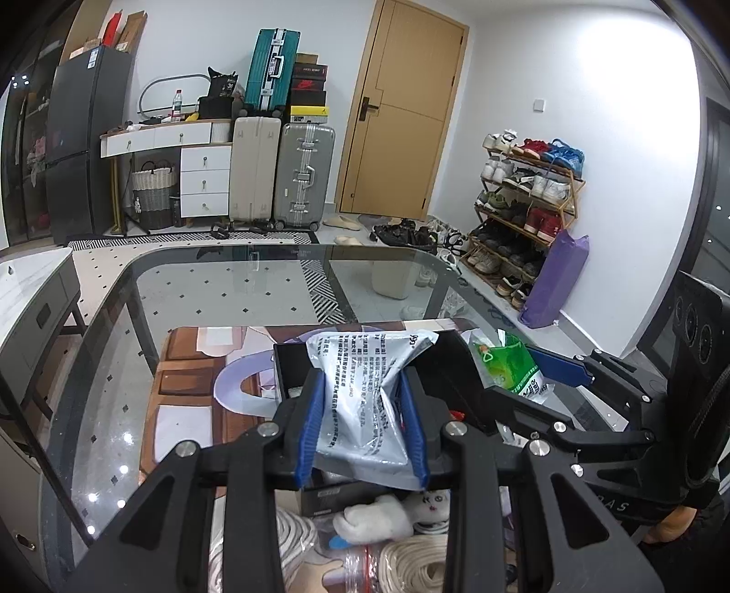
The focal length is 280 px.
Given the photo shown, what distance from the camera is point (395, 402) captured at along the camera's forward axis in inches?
4.53

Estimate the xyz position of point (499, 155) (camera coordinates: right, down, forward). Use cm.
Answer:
(90.2, -98.2, 151.3)

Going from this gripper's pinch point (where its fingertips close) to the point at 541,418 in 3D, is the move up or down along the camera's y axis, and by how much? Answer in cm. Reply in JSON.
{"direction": "down", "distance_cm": 2.1}

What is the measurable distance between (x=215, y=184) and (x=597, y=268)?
233.4 cm

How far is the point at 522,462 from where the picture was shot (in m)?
0.063

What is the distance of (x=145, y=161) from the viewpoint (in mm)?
1457

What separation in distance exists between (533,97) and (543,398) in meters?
2.180

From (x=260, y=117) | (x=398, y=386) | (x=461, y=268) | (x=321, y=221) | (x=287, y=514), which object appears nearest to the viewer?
(x=398, y=386)

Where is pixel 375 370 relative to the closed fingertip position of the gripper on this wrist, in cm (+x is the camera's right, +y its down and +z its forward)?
(0.6, -0.6, -1.1)

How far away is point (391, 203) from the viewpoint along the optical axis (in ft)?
8.139

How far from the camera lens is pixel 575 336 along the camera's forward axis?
50.73 inches

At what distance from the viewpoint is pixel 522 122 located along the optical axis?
4.783ft

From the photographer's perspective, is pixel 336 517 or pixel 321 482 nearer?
pixel 321 482

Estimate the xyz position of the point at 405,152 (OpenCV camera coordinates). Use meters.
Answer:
(0.377, -1.345, 2.217)

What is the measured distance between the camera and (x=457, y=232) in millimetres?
2053

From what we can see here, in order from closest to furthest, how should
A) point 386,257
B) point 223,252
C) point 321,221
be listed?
point 223,252 < point 386,257 < point 321,221

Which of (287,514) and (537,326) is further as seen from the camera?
(537,326)

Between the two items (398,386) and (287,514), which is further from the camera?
(287,514)

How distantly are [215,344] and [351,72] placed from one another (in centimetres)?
232.3

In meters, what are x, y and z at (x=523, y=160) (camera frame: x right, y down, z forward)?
(0.961, -0.858, 1.328)

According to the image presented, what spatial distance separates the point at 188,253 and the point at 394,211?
7.540 ft

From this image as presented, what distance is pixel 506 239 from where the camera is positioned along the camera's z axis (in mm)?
1604

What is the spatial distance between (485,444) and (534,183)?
1.634 metres

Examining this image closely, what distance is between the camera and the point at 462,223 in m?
2.232

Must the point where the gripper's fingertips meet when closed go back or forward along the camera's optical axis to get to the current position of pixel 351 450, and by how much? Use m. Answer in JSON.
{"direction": "back", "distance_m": 0.034}

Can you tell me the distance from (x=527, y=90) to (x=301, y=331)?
224.2 centimetres

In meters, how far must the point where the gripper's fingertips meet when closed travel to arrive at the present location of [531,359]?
0.118
